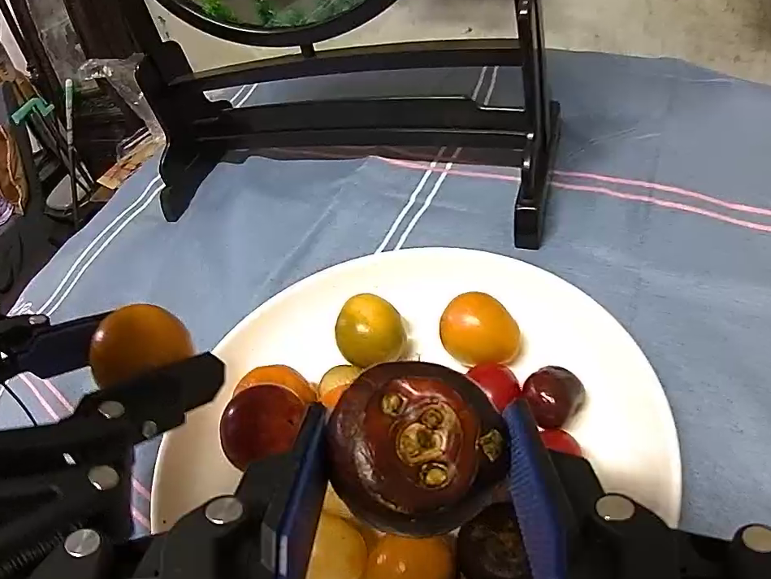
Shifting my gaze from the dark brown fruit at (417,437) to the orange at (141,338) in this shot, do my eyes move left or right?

Left

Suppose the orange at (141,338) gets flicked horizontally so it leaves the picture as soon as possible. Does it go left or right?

Left

